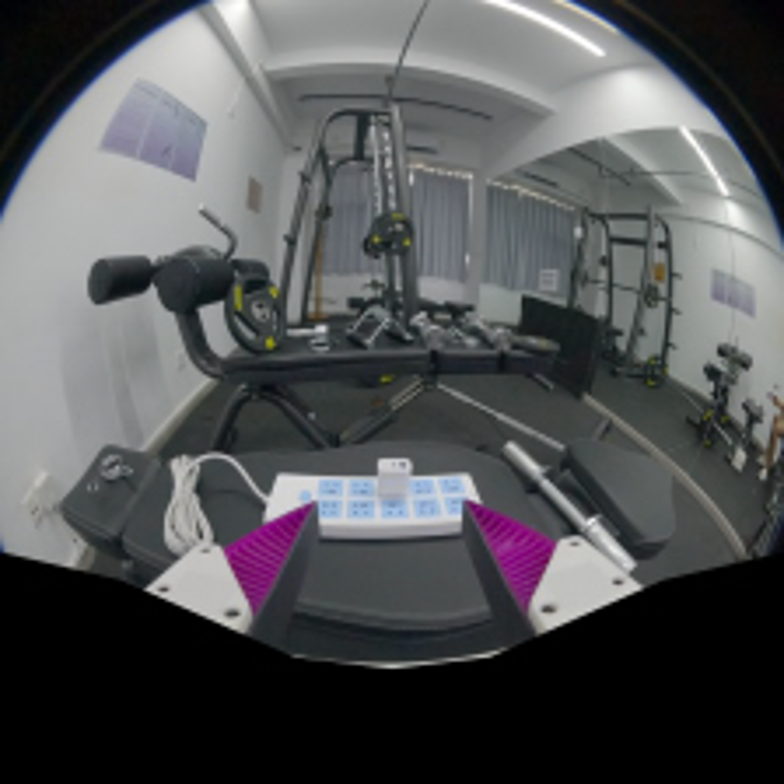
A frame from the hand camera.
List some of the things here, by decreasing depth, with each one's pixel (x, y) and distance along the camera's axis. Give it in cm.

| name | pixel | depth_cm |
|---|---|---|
| gray curtain | [526, 236] | 423.6 |
| gray curtain | [439, 204] | 396.5 |
| gray curtain | [348, 225] | 396.1 |
| black weight plate | [390, 232] | 193.4 |
| chrome dumbbell | [425, 327] | 98.6 |
| black weight plate | [253, 313] | 83.2 |
| white power strip | [348, 505] | 38.8 |
| white coiled cable | [187, 526] | 29.5 |

